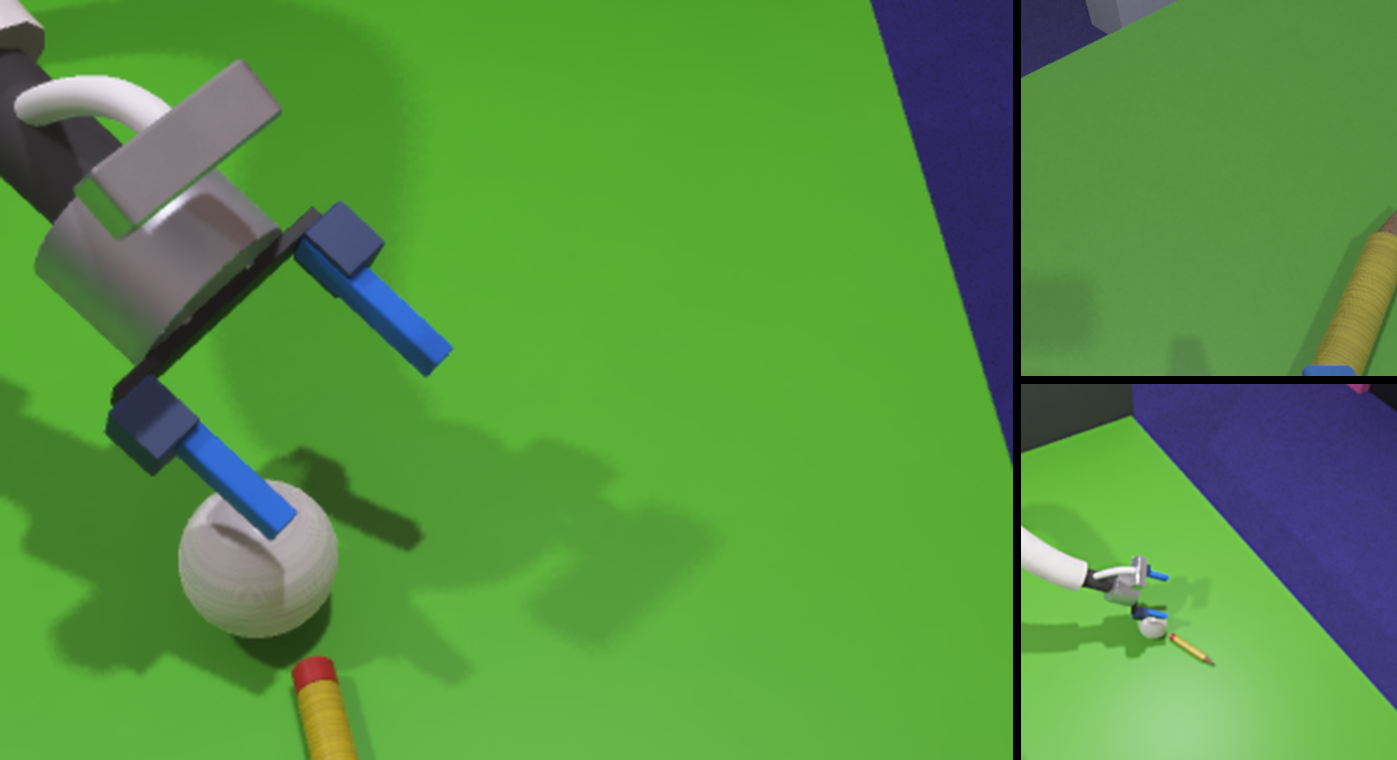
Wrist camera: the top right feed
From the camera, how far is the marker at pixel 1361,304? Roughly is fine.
Around 9 inches.
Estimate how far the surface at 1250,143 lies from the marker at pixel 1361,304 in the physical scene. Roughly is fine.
My estimate is 5 inches.
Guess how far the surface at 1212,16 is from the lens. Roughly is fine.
The surface at 1212,16 sits about 17 inches away.
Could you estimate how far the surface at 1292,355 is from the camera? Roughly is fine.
It's 9 inches away.
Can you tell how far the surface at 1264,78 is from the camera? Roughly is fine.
It's roughly 14 inches from the lens.
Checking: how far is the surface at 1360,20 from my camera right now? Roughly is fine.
Depth: 16 inches.
